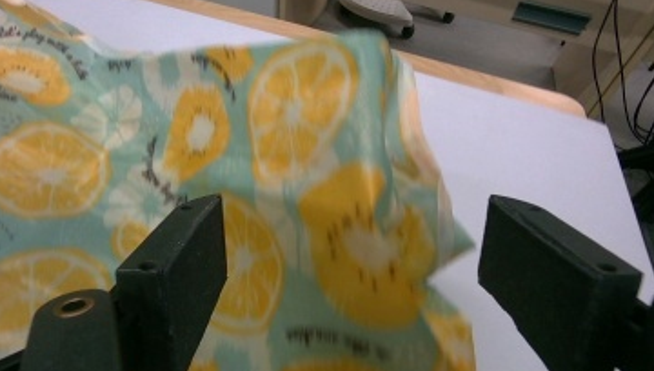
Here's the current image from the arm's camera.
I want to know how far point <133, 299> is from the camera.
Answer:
Close to 0.065 metres.
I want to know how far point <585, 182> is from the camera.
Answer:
Close to 0.322 metres.
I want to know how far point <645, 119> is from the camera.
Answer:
Close to 1.369 metres.
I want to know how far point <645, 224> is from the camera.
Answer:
Close to 1.156 metres.
